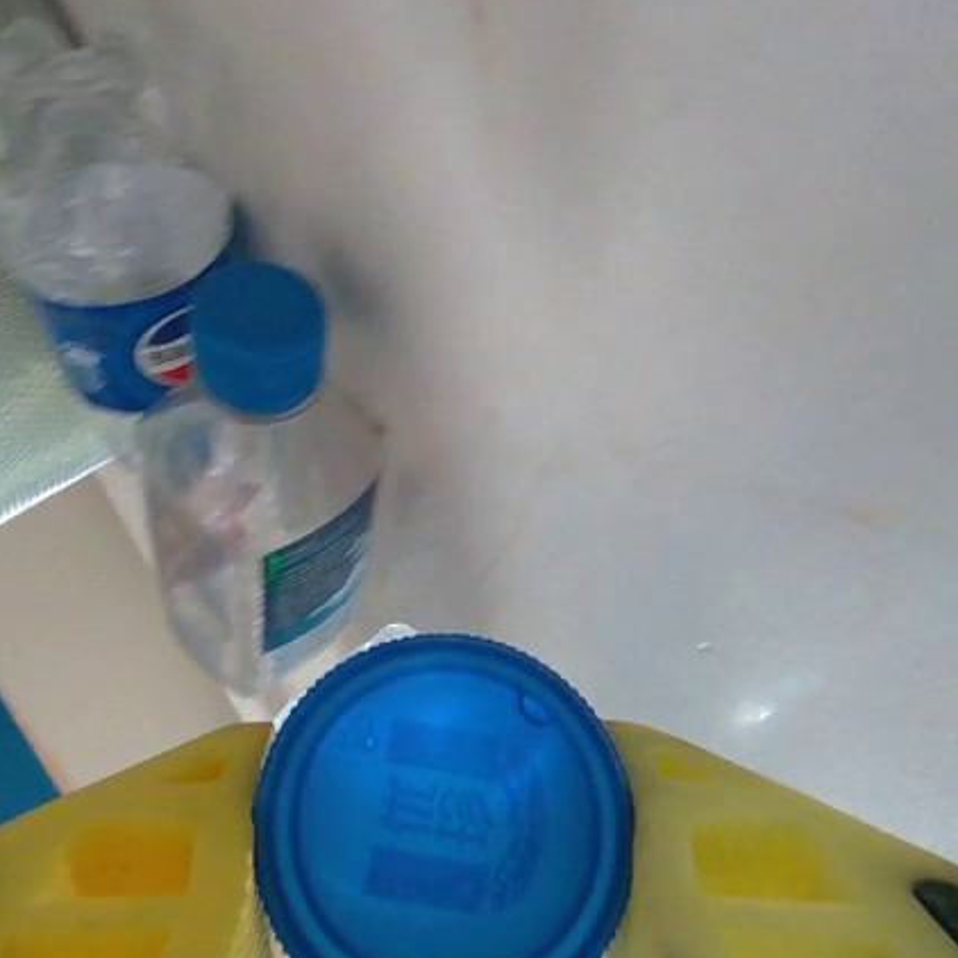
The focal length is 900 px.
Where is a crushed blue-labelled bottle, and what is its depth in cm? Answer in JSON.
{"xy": [259, 459], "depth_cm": 21.8}
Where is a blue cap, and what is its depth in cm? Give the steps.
Position in the image: (259, 318)
Edges: (258, 264), (258, 414)
Apparent size = 414 - 264 = 150 px
Real size ≈ 3.3 cm
Depth = focal length × real size / apparent size = 900 × 3.3 / 150 = 19.8 cm
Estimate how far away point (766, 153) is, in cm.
11.3
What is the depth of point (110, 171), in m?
0.192
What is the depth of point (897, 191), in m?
0.102
